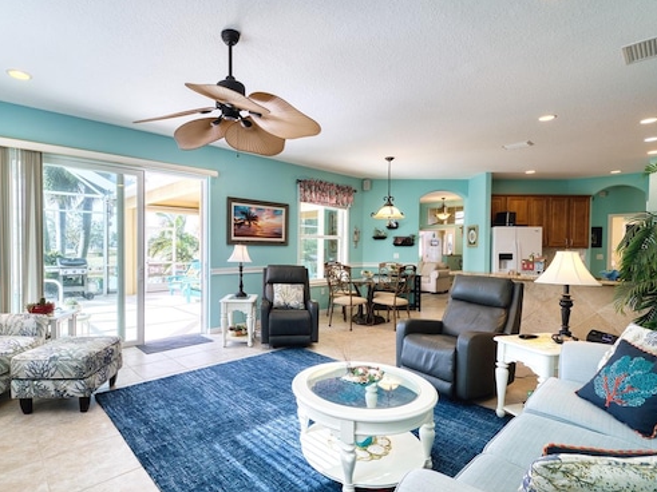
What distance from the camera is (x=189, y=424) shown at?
229 centimetres

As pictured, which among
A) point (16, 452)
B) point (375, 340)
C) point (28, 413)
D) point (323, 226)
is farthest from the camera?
point (323, 226)

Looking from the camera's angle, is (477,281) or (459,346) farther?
(477,281)

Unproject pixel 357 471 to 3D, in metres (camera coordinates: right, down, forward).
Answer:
(0.14, 1.19, 1.82)

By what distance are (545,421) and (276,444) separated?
4.77 feet

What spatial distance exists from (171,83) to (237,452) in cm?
290

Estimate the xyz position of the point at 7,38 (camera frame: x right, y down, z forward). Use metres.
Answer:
(-2.15, -1.39, 2.13)

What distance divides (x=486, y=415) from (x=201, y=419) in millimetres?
2085

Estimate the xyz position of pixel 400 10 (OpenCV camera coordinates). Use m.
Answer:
(0.40, -1.36, 2.09)

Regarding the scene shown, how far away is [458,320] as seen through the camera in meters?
3.31

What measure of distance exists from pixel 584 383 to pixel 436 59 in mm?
2317

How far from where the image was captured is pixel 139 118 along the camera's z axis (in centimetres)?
365

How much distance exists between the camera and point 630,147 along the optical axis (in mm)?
5229

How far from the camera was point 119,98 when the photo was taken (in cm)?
312

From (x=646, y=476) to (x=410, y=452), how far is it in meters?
1.40

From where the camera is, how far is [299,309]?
4.43 metres

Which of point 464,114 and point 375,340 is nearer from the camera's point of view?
point 464,114

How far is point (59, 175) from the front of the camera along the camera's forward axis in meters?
3.50

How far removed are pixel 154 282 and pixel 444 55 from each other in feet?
26.5

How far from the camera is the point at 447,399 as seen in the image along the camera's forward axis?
2901 millimetres

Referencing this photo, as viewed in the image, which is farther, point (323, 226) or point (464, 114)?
point (323, 226)

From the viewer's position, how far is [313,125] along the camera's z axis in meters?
2.10

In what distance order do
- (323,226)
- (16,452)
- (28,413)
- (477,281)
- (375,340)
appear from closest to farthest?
(16,452), (28,413), (477,281), (375,340), (323,226)
